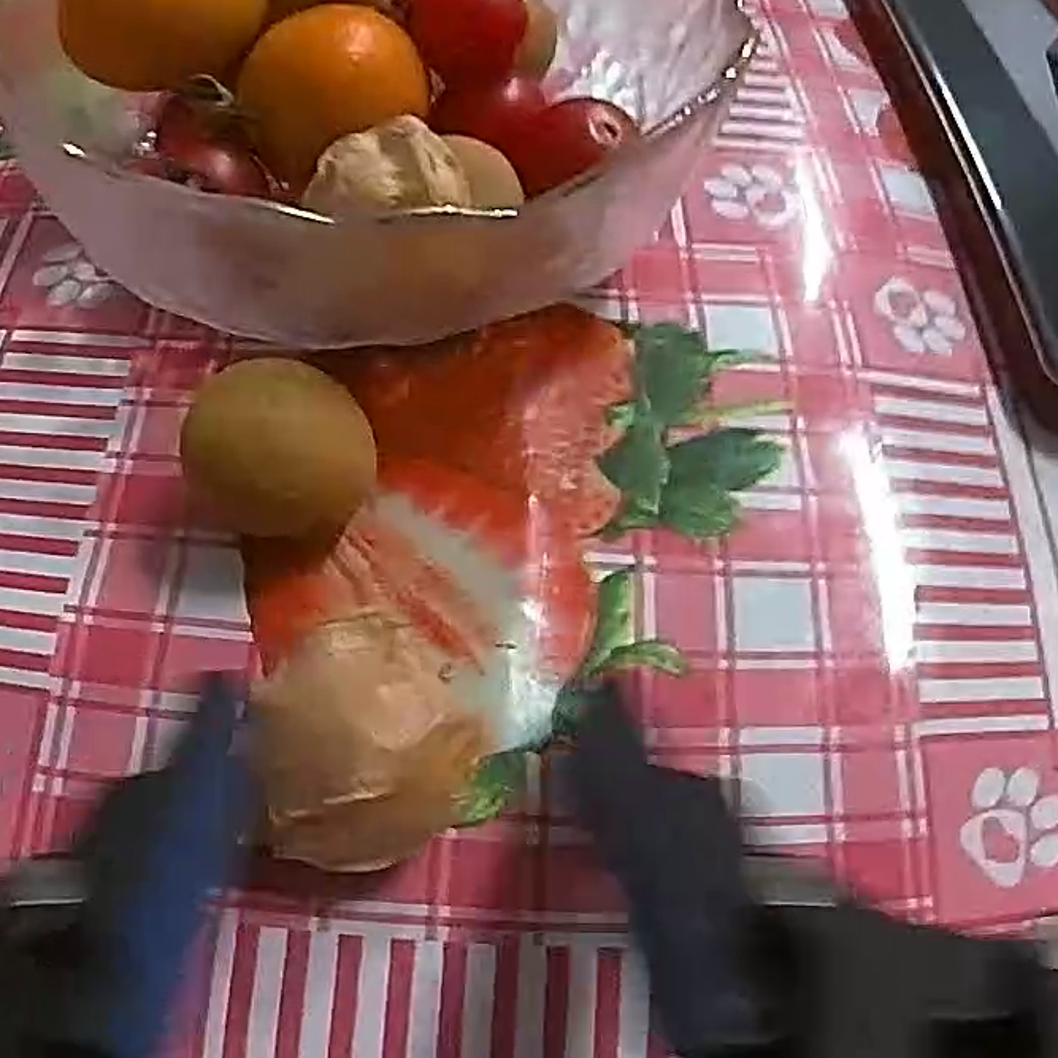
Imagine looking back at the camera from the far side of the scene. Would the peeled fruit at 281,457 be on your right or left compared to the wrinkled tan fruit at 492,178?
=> right
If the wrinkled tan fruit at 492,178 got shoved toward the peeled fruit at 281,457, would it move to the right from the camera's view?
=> no
